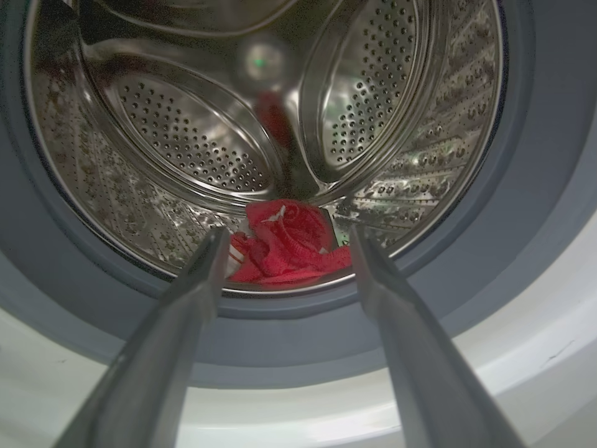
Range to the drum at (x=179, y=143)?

Around 515 millimetres.

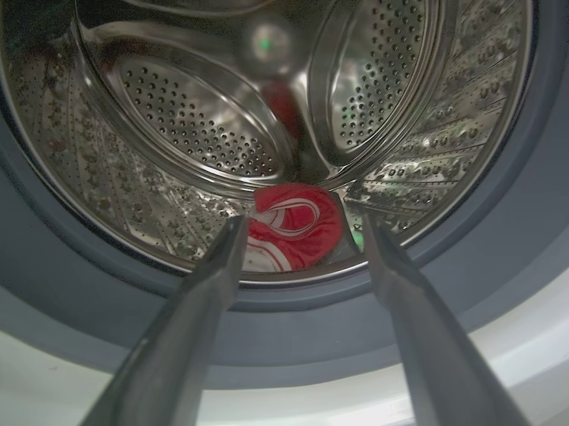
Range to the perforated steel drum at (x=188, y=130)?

Around 496 millimetres.

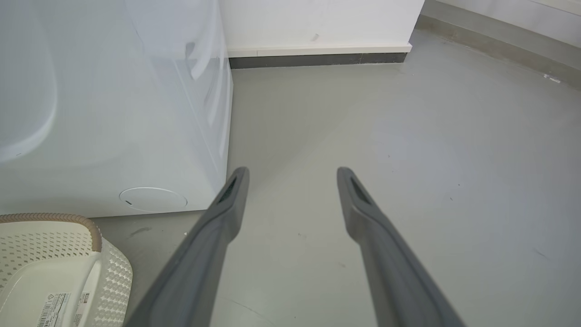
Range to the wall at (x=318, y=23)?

Around 757 millimetres.

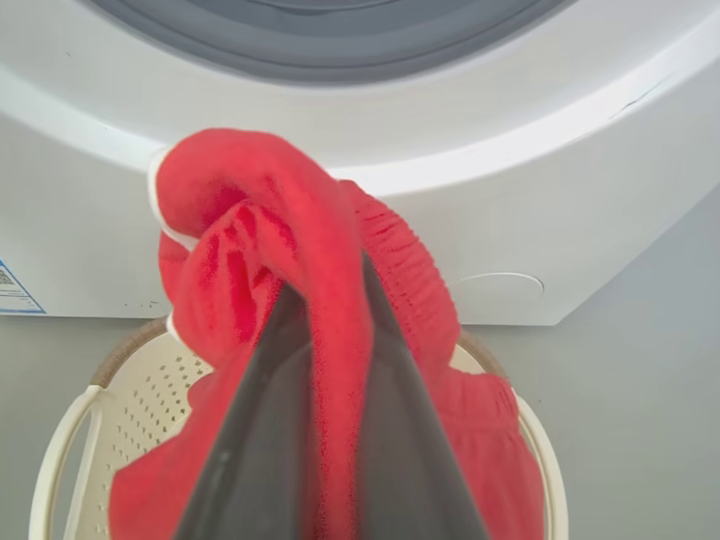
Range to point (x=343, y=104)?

Around 289 millimetres.

